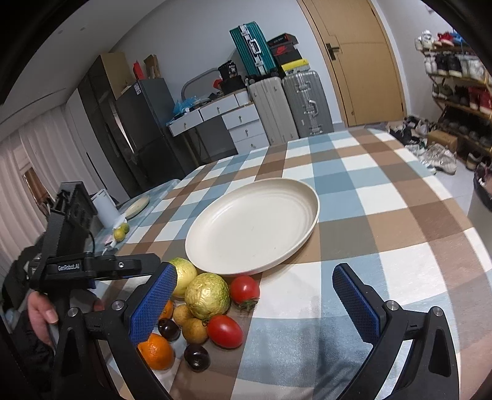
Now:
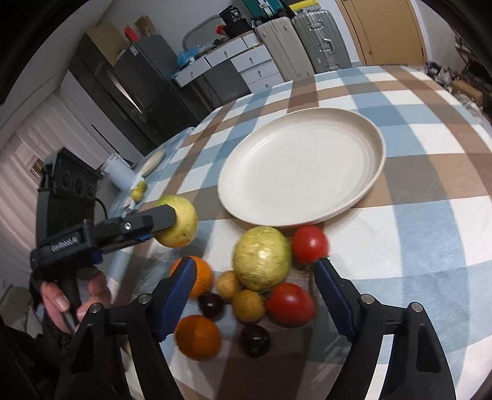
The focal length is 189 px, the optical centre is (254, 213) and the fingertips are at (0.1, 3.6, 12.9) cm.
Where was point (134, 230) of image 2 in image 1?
[125, 269]
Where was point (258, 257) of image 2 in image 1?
[201, 292]
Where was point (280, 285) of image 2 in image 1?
[217, 316]
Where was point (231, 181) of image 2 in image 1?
[196, 237]
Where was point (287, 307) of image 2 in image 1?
[221, 333]
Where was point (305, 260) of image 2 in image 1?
[238, 300]
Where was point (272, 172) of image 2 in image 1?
[230, 233]
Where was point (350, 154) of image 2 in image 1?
[294, 218]
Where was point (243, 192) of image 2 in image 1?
[204, 248]
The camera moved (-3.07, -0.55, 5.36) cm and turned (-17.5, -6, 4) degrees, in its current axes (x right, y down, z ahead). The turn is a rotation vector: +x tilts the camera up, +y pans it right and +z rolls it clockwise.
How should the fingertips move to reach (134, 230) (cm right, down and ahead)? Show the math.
Same point in image 1: (125, 269)
Lens distortion: too large to triangulate
Depth by eye ≈ 12.3 cm
Right of the camera ≈ -9.2 cm
Down from the camera ≈ 1.3 cm
Offset = (right, down, depth) − fingertips = (-9.2, 1.3, 12.3) − (0.1, 3.6, 12.9) = (-9.3, -2.3, -0.6) cm
Would closing now pinch that exact spot? no
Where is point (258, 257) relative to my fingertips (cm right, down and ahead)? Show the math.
Same point in image 1: (201, 292)
Lens distortion: too large to triangulate
Depth by eye ≈ 12.9 cm
Right of the camera = (x − centre x) × depth ÷ focal length = (258 − 254) × 12.9 ÷ 189 = 0.3 cm
Down from the camera = (y − centre y) × depth ÷ focal length = (257 − 213) × 12.9 ÷ 189 = 3.0 cm
Offset = (right, down, depth) − fingertips = (0.3, 3.0, 12.9) − (0.1, 3.6, 12.9) = (0.2, -0.6, 0.0) cm
Would closing now pinch that exact spot? yes
